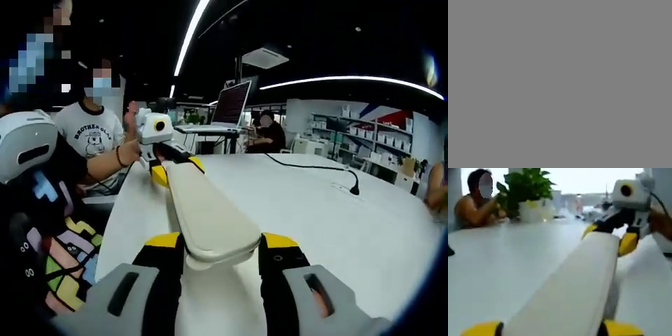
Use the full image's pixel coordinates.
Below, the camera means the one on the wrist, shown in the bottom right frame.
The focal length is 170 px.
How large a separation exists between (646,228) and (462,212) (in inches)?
49.60

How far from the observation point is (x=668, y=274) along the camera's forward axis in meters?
0.246

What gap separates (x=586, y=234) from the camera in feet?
0.948

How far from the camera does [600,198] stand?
233.0 centimetres

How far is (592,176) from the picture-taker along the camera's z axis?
2.265 metres

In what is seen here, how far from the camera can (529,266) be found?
33.4 centimetres

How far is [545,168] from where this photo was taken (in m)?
2.505

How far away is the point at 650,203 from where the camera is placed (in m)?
0.300

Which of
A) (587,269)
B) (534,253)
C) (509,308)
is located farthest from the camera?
(534,253)

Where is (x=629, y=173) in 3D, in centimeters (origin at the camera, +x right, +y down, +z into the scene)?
(101.4, -112.3, 201.2)

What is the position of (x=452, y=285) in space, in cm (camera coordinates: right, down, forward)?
(-20.7, 6.6, 26.5)

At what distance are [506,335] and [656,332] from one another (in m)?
0.146

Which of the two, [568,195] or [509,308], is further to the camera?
[568,195]

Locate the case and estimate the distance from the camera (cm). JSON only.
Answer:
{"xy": [567, 296], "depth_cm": 12.7}

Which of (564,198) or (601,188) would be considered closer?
(601,188)

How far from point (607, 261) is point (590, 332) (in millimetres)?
106

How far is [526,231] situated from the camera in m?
0.725

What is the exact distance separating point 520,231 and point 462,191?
149.34 inches
